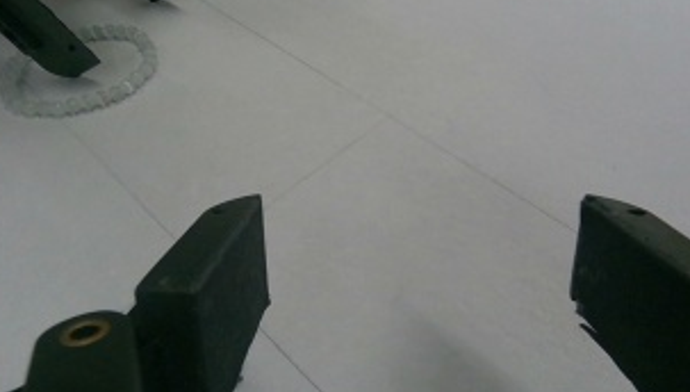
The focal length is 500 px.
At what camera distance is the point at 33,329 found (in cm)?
15.0

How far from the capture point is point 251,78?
21.8 centimetres

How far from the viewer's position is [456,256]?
15.7 cm

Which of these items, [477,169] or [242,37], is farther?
[242,37]

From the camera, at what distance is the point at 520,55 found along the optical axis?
221 mm

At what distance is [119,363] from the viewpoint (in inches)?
2.39

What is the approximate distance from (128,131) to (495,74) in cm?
15.4

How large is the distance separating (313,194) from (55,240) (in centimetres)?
8.6

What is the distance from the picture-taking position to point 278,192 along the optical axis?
178 mm

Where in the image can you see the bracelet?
(80, 74)

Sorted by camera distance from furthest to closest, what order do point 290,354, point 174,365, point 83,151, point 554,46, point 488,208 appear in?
point 554,46 → point 83,151 → point 488,208 → point 290,354 → point 174,365

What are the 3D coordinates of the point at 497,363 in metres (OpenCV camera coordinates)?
(0.043, 0.047, 0.135)

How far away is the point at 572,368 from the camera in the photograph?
0.133m

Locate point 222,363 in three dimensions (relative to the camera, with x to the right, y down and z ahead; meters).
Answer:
(-0.019, 0.026, 0.077)

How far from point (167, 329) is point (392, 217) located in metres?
0.107

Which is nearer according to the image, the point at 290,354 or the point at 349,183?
the point at 290,354

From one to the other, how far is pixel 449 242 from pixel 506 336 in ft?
0.114

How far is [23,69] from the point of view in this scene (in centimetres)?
22.9
